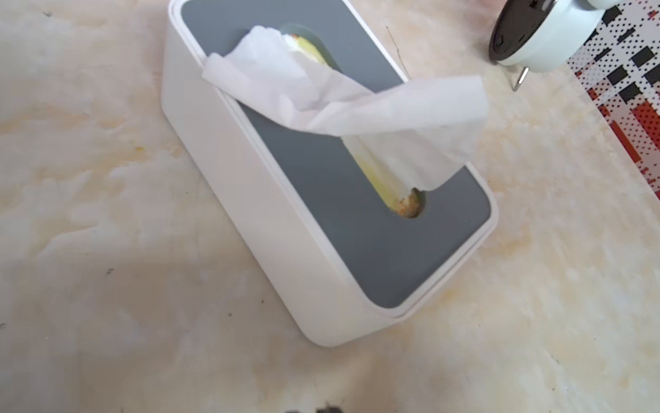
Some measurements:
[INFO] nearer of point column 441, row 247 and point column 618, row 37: point column 441, row 247
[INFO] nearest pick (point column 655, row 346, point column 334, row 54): point column 334, row 54
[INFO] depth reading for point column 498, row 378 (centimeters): 24.0
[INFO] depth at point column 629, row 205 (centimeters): 45.3
